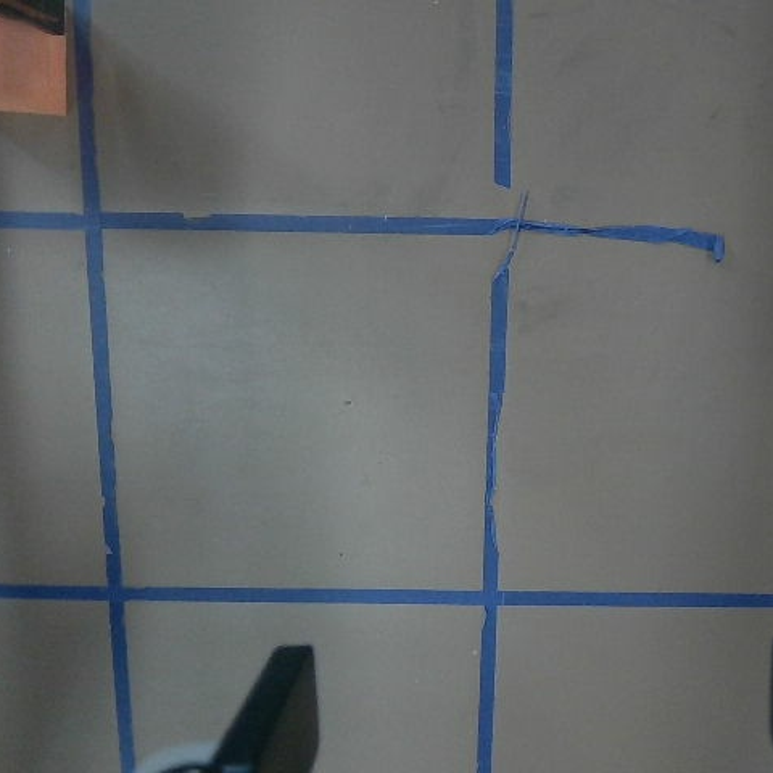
Figure out if the end effector must move up or down in its own image frame to point at the orange block.

I'd say up.

How far ahead of the fingertips is the orange block, measured along the gripper's pointing direction? [cm]

25.8 centimeters forward.

What lateral offset separates the orange block from the gripper's fingertips? [cm]

26.4 centimeters to the left.

